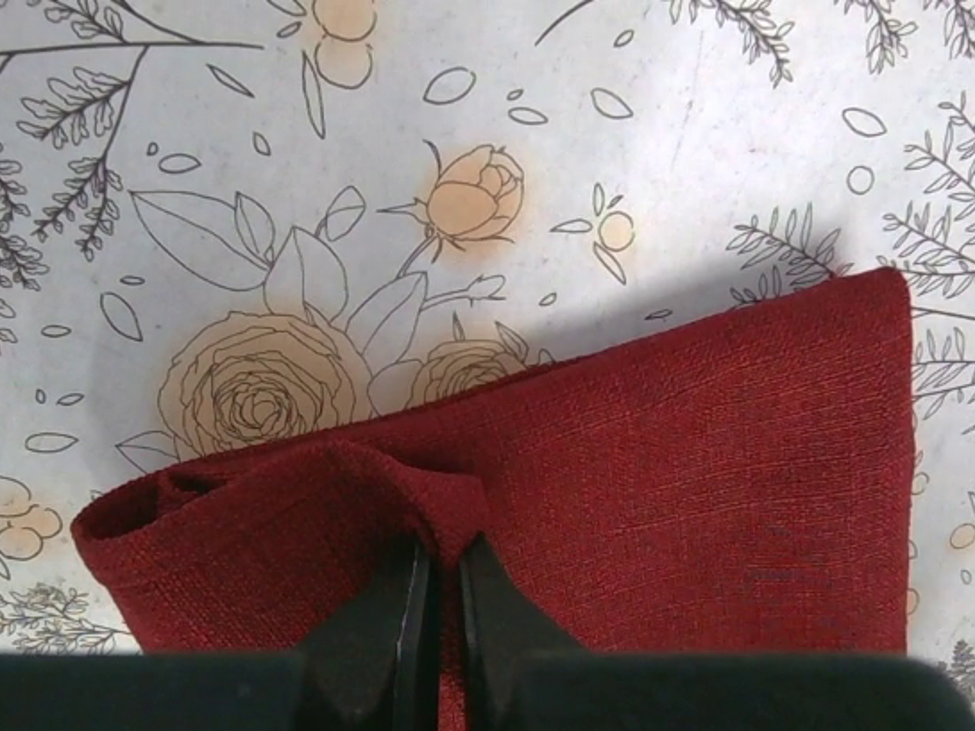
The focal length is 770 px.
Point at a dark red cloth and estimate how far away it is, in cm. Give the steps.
Location: (678, 469)
Edges: (197, 459), (911, 461)
Size in the image = √((911 - 197)² + (461 - 459)²) = 714 px
Real size ≈ 14.7 cm
Distance from the camera = focal length · real size / size in the image = 770 · 14.7 / 714 = 15.9 cm
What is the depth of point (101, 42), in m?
0.120
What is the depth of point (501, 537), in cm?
15.7
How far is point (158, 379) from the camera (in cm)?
14.2
